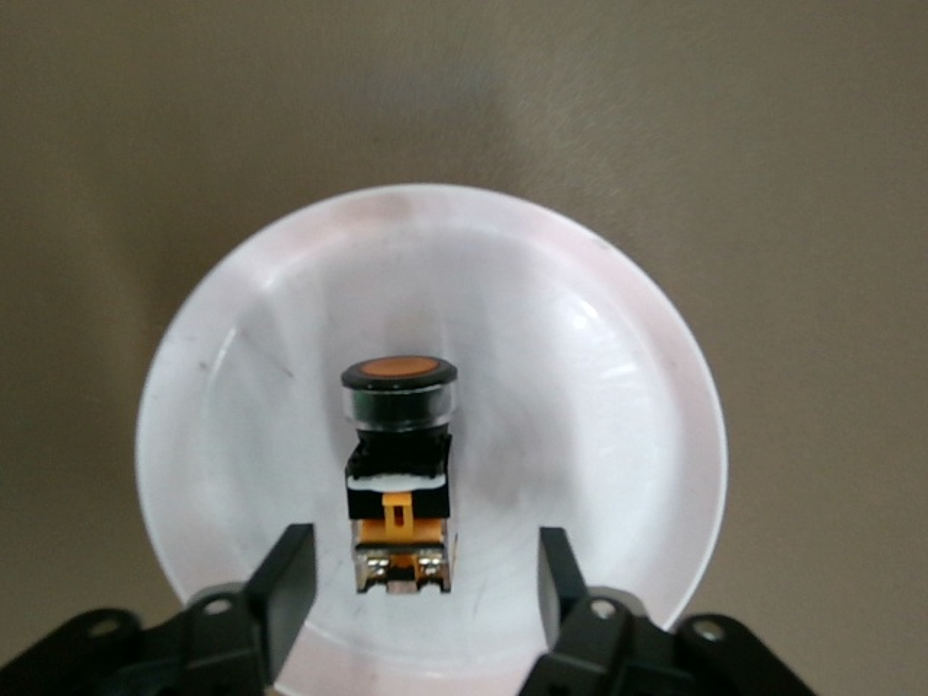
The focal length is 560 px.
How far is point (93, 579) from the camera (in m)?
0.210
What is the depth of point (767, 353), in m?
0.187
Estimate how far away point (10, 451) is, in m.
0.199
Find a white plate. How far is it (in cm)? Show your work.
Location: (587, 428)
Endpoints: (138, 440), (724, 440)
Size in the image = 724 - 138 = 586 px
Physical size ~ 18.4 cm
Distance = focal length * physical size / size in the image = 560 * 18.4 / 586 = 17.6 cm
